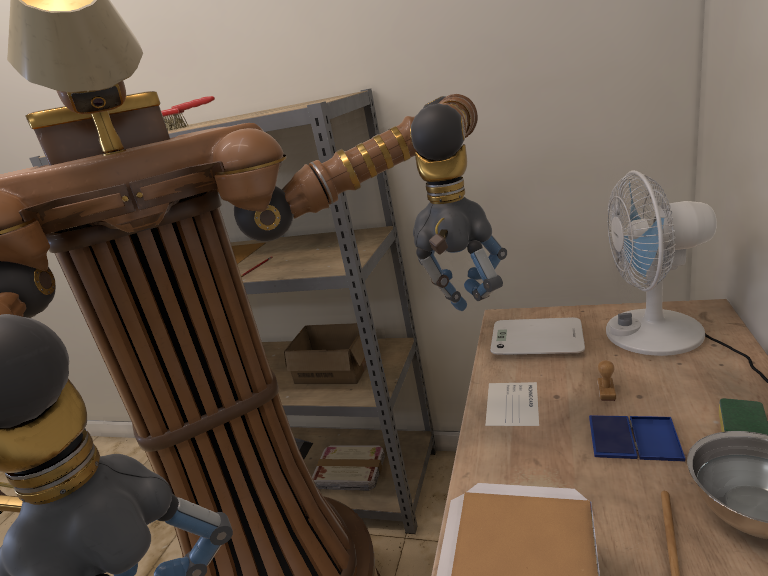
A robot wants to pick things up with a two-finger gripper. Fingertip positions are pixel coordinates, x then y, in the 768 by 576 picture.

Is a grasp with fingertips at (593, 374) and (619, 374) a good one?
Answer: Yes

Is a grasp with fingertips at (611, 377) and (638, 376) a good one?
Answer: No

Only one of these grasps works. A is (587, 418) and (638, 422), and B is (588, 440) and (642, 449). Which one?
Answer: B

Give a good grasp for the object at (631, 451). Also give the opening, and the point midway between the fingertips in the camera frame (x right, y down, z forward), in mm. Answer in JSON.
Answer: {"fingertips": [[587, 433], [639, 437]], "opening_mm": 89, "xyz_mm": [425, 273, 947]}

